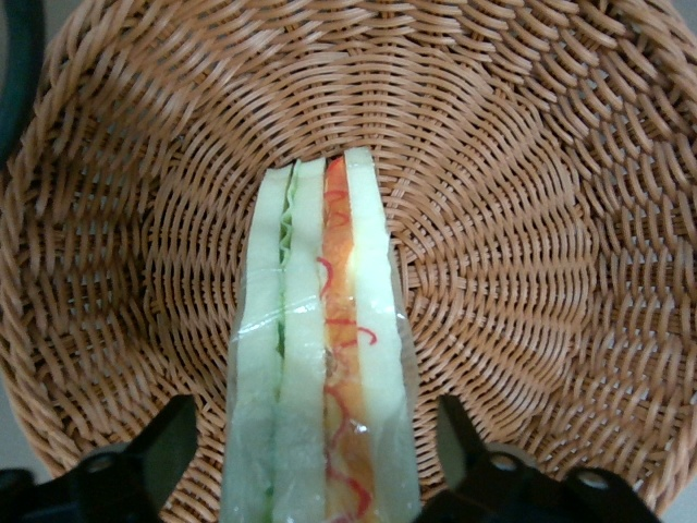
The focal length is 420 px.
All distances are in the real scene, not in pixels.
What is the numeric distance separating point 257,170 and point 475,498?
0.509ft

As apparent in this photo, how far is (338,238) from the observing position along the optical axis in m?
0.145

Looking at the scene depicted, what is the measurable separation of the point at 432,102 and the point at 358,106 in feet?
0.109

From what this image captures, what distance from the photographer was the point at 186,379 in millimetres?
204

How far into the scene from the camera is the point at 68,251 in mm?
170

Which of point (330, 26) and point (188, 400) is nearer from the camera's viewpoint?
point (188, 400)

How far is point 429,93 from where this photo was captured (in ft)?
0.621

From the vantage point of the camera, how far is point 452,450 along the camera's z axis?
0.125 meters

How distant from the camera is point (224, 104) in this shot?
18.9cm

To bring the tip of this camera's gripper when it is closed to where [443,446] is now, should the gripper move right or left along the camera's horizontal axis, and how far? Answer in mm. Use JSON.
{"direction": "right", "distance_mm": 42}

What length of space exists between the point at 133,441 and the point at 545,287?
6.92 inches

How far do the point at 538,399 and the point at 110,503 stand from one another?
0.186m

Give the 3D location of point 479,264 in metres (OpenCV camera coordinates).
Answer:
(0.060, -0.001, 0.199)

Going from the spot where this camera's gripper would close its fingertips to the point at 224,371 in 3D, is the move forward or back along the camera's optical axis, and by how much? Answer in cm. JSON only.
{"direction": "forward", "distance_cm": 4.0}

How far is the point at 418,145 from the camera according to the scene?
0.191 meters

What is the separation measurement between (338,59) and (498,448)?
0.197m

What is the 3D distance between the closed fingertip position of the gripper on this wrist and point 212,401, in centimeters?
7.0

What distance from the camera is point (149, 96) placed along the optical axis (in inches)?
6.76

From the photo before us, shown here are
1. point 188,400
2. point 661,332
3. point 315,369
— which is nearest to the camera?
point 315,369

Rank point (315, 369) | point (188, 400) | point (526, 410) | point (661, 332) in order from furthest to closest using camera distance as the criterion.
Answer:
point (526, 410), point (661, 332), point (188, 400), point (315, 369)

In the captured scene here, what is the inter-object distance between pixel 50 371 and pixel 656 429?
0.246 m

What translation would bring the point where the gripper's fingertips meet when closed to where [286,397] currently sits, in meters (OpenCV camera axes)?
(-0.005, -0.017, -0.048)

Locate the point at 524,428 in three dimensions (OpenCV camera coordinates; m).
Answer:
(0.086, 0.080, 0.209)

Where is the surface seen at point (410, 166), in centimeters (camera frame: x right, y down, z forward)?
(2.7, -4.6, 19.2)

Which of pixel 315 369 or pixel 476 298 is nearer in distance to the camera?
pixel 315 369

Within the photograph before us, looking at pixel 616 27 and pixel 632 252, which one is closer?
pixel 616 27

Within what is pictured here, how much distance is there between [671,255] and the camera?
174mm
